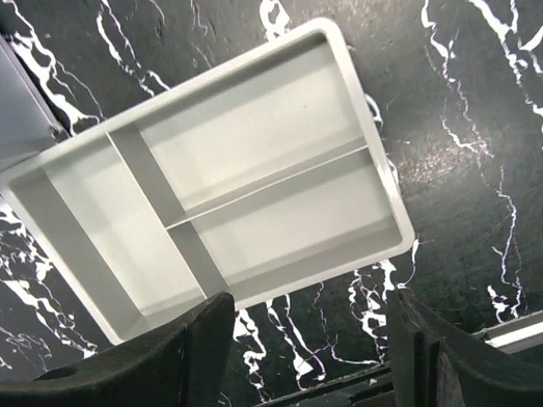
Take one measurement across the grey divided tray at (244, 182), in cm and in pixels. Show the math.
Actual size ≈ 14.1 cm
Edges: (162, 94), (262, 300)
Apparent size = √((262 - 162)² + (300 - 94)²) = 229 px
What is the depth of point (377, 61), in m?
0.250
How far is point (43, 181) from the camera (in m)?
0.283
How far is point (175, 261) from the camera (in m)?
0.311
